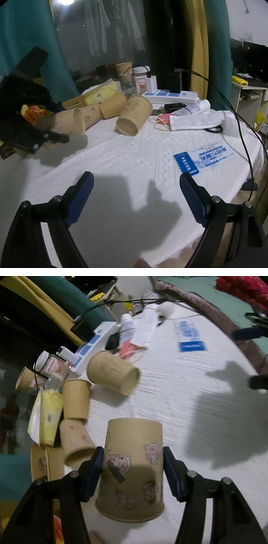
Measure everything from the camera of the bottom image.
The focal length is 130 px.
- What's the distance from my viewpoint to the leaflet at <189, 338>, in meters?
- 0.234m.
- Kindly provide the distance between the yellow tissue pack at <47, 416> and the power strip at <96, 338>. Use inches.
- 10.4in.
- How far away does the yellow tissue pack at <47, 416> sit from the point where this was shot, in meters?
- 0.245m.
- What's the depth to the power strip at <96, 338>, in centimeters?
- 33.0cm.
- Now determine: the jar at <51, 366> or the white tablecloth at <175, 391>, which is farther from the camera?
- The jar.
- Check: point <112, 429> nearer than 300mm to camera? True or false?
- True.
